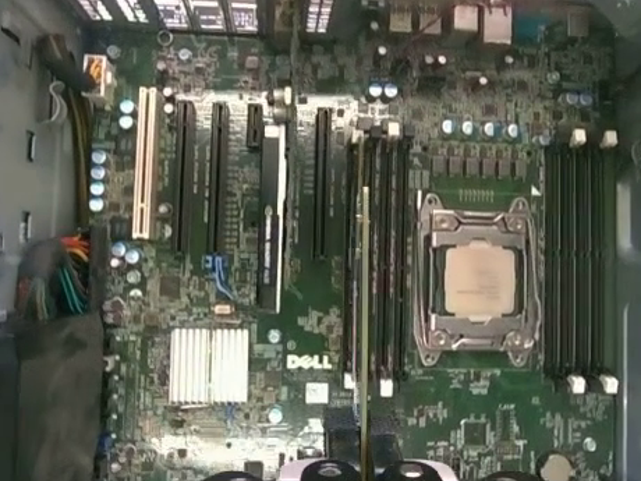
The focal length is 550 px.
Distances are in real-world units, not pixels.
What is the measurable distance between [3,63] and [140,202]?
0.328 ft

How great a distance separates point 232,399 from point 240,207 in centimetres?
11.1

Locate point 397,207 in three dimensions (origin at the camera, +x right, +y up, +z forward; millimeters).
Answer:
(47, 20, 332)

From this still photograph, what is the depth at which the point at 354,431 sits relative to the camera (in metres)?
0.147

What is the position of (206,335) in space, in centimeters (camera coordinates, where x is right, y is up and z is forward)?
(-6.4, -5.4, 31.6)

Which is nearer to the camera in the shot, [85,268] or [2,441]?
[2,441]

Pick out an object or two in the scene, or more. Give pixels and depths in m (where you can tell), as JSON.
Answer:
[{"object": "stick", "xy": [364, 342]}, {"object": "CPU socket", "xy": [480, 278], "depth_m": 0.330}]

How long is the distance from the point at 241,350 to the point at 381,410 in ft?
0.295

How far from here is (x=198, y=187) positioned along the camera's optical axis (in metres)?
0.326

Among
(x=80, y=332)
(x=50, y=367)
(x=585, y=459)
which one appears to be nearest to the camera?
(x=50, y=367)

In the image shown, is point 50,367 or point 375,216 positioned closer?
point 50,367

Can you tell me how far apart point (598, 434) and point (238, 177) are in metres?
0.271

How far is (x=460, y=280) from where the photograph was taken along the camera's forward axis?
329 mm

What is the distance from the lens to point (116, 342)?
320 millimetres

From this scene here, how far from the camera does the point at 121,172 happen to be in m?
0.320

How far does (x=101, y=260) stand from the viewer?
307 millimetres

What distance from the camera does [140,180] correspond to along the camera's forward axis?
30.9 centimetres

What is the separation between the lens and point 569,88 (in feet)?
1.134
